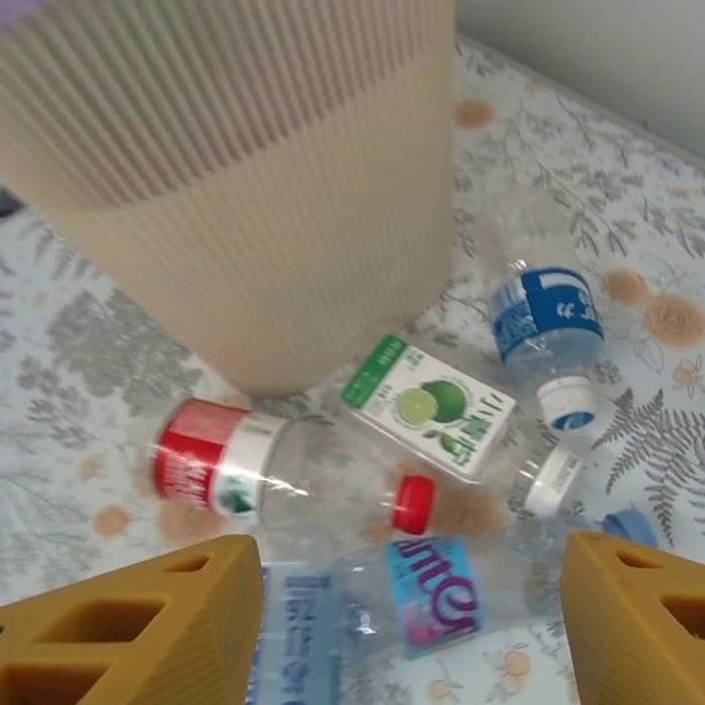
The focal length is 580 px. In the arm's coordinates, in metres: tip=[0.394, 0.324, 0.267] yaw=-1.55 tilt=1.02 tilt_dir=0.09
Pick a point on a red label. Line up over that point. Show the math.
Red label: pixel (193, 441)
Where the gripper would land: (470, 665)
Gap right in the picture ≈ -0.141 m
Gap up in the picture ≈ 0.106 m
Picture right, in the arm's axes = (cos(yaw), sin(yaw)) = (cos(-1.55), sin(-1.55)) = (0.021, -1.000)
Picture up, in the arm's axes = (-sin(yaw), cos(yaw)) = (1.000, 0.021)
Move = gap right × picture right + gap up × picture up = -0.141 × (0.021, -1.000) + 0.106 × (1.000, 0.021) = (0.103, 0.143) m
Target = tip + move = (0.394, 0.324) + (0.103, 0.143) = (0.497, 0.467) m
Distance to move = √(0.103² + 0.143²) = 0.176 m
Lined up before moving (within 0.02 m)? 0.176 ≥ 0.02, so no
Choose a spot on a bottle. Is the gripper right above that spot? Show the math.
Bottle: pixel (542, 309)
Where the gripper would land: (470, 665)
Gap right in the picture ≈ 0.055 m
Gap up in the picture ≈ 0.177 m
Picture right, in the arm's axes = (cos(yaw), sin(yaw)) = (cos(-1.55), sin(-1.55)) = (0.021, -1.000)
Picture up, in the arm's axes = (-sin(yaw), cos(yaw)) = (1.000, 0.021)
Move = gap right × picture right + gap up × picture up = 0.055 × (0.021, -1.000) + 0.177 × (1.000, 0.021) = (0.178, -0.051) m
Target = tip + move = (0.394, 0.324) + (0.178, -0.051) = (0.572, 0.273) m
Distance to move = √(0.178² + (-0.051)²) = 0.185 m
Lined up (within 0.02 m)? 0.185 ≥ 0.02, so no
